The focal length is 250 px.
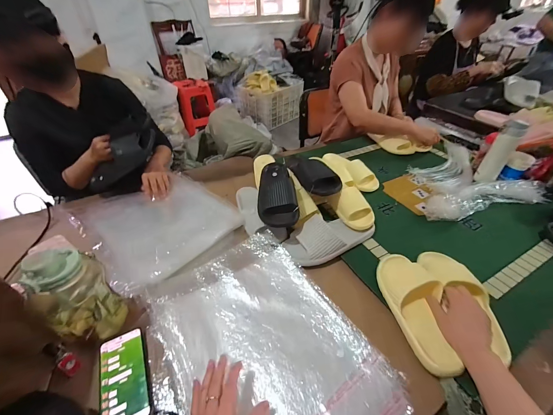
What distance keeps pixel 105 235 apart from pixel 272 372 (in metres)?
0.543

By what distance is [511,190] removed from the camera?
833 mm

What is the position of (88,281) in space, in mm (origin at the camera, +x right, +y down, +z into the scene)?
(-334, 131, 448)

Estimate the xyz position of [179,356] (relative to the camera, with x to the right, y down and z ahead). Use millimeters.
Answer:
(-177, 271, 460)

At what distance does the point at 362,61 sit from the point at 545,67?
1838mm

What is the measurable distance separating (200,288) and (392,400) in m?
0.418

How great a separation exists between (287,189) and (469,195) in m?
0.628

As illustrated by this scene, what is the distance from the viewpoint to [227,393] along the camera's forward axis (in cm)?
38.3

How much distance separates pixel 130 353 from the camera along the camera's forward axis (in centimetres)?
47.3

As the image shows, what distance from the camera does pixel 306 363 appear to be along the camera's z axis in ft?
1.508

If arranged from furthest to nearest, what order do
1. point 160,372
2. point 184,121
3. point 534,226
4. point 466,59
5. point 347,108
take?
point 184,121 > point 466,59 > point 347,108 > point 534,226 > point 160,372

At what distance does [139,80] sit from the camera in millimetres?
2040

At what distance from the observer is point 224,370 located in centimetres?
42.0

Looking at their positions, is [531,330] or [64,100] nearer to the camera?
[531,330]

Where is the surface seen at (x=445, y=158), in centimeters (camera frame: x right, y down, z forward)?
(71.4, -20.8, 107.1)

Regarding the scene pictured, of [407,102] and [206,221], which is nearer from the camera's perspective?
[206,221]

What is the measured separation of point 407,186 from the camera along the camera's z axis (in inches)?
36.25

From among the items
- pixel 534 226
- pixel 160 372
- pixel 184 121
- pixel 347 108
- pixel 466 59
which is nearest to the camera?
pixel 160 372

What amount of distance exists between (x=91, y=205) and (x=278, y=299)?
641mm

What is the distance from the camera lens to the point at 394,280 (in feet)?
1.882

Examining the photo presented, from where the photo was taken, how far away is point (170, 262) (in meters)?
0.597

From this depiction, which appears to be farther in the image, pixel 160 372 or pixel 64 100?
pixel 64 100

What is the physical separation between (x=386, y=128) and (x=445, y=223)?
0.529 m
